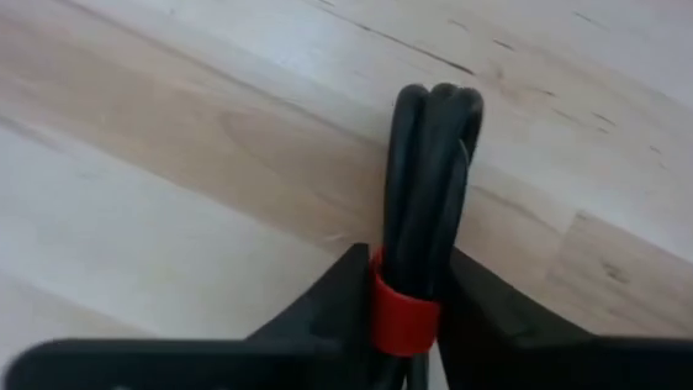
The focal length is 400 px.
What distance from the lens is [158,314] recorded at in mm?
127

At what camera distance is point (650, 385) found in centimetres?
3.4

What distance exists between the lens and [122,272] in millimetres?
126

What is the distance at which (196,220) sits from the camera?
125mm

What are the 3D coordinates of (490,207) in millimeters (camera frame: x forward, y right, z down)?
(125, 46, 4)

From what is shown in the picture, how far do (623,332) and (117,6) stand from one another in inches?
7.47

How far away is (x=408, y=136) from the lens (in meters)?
0.09

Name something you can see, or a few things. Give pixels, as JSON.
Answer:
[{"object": "red-and-black cable", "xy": [428, 179]}]

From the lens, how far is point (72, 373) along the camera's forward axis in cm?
3.5

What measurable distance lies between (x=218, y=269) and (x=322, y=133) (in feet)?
0.17

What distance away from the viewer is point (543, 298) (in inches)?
5.04

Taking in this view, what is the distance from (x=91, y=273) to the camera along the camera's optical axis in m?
0.13

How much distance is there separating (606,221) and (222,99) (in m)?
0.13

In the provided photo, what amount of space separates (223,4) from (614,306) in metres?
0.16

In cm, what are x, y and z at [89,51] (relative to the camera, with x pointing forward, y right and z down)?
(12.0, -7.7, -4.3)
